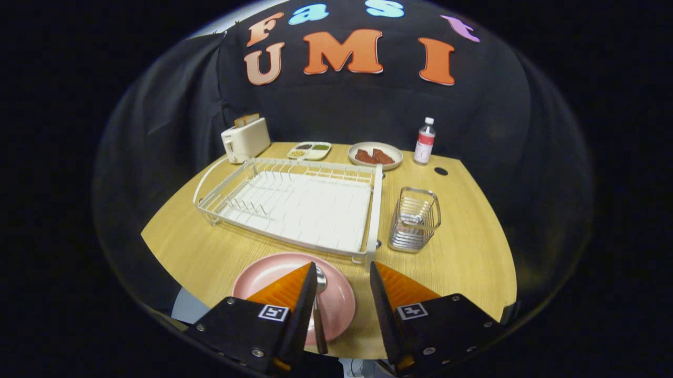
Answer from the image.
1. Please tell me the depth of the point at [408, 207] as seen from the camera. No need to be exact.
about 34 centimeters
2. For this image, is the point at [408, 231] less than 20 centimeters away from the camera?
no
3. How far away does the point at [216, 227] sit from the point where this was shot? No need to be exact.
about 33 centimeters
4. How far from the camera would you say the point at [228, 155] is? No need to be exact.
about 54 centimeters
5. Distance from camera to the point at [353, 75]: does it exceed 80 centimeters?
no
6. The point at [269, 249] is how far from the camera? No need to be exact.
about 30 centimeters
